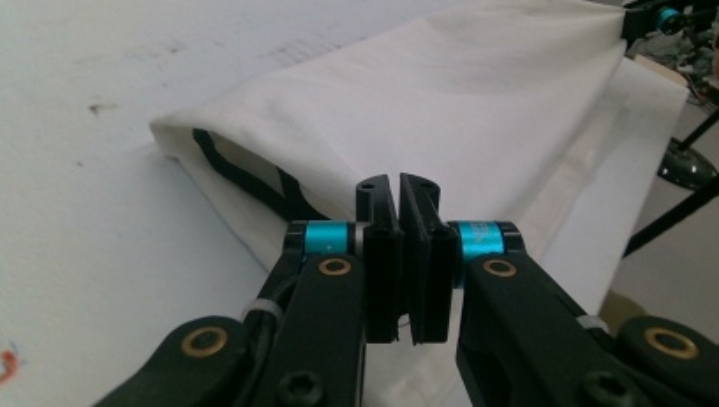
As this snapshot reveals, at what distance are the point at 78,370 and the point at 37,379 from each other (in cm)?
1.1

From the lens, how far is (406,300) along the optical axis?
0.10 metres

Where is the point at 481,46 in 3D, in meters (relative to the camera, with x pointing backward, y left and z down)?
(-0.309, -0.099, -0.127)

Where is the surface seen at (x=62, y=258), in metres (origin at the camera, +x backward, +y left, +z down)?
(-0.149, 0.117, 0.021)

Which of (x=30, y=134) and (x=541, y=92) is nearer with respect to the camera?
(x=30, y=134)

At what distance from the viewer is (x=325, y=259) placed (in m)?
0.08

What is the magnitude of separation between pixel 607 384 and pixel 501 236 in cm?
4.2

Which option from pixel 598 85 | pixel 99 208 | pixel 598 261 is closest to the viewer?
pixel 99 208

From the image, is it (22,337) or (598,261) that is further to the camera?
(598,261)

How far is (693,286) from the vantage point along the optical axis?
1.25 m

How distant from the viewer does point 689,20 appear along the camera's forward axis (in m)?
0.29

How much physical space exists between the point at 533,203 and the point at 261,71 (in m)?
0.20

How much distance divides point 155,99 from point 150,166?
0.06 metres

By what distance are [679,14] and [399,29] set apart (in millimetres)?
214

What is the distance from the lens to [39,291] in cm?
13.9

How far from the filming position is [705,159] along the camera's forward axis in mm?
1784

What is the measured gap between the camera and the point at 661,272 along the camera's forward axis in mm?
1268

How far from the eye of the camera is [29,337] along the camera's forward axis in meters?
0.13

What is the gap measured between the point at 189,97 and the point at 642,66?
49.6cm

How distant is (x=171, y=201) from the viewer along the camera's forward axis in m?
0.18

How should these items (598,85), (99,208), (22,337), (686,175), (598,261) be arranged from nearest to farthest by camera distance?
(22,337), (99,208), (598,261), (598,85), (686,175)

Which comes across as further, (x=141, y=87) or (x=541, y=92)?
(x=541, y=92)

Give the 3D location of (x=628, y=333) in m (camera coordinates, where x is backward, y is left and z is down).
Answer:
(-0.058, -0.041, 0.020)
